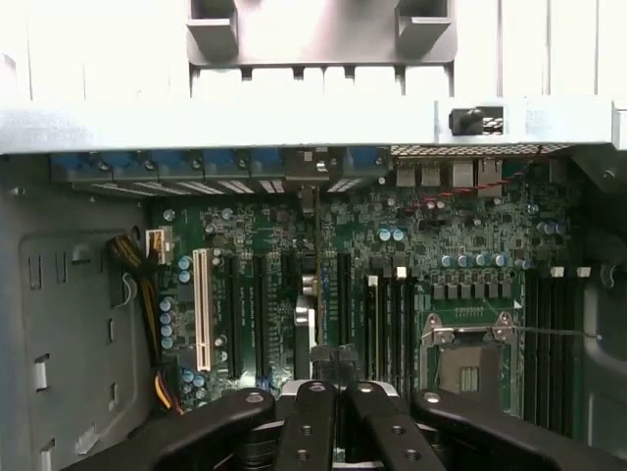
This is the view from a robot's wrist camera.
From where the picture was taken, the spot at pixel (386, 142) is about 0.13 metres away.
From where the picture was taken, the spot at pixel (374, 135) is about 0.13 metres away.
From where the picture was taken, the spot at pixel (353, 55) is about 0.30 metres away.
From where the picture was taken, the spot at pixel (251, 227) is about 0.28 metres away.
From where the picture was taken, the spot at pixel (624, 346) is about 0.27 metres away.
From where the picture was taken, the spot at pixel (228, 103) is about 0.13 metres away.
